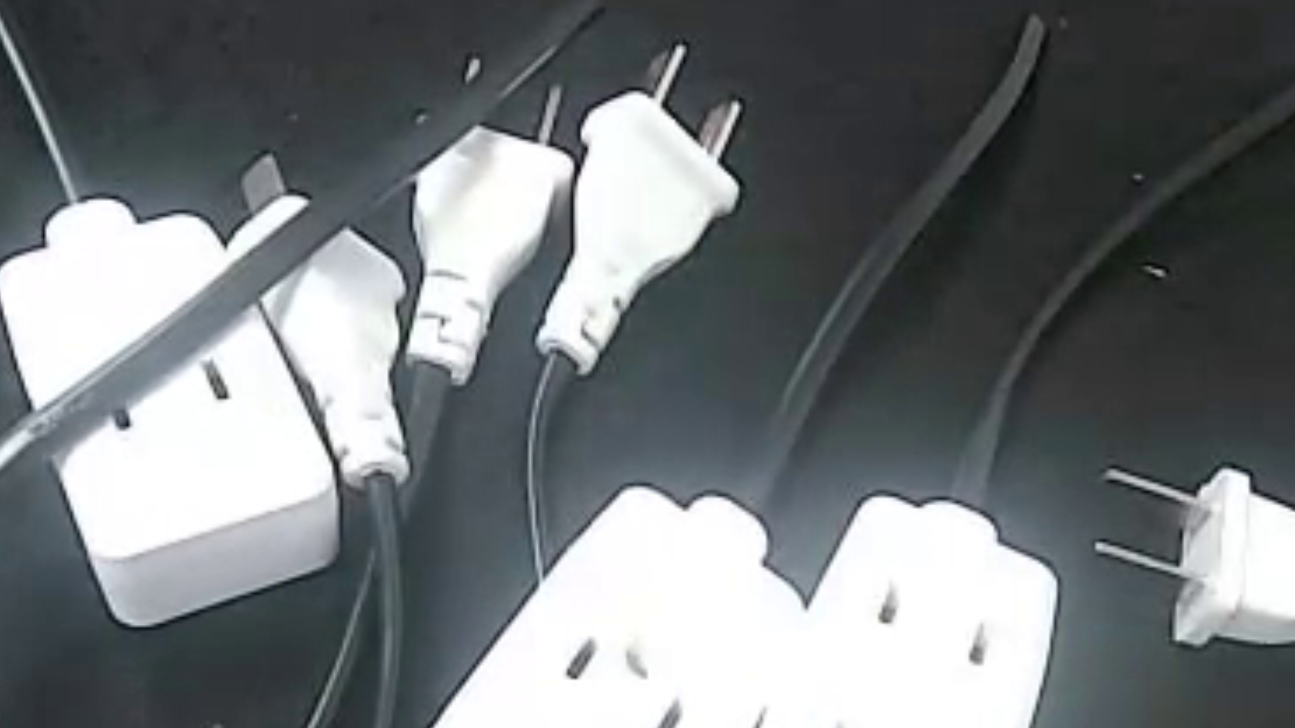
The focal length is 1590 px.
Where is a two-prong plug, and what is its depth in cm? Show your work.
Pixel: (652, 194)
Edge pixels: (581, 170), (681, 258)
Apparent size = √((681 - 581)² + (258 - 170)²) = 133 px
Real size ≈ 1.9 cm
Depth = focal length × real size / apparent size = 1590 × 1.9 / 133 = 22.7 cm
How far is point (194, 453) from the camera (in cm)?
19.4
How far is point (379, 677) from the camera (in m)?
0.20
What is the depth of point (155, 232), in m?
0.21
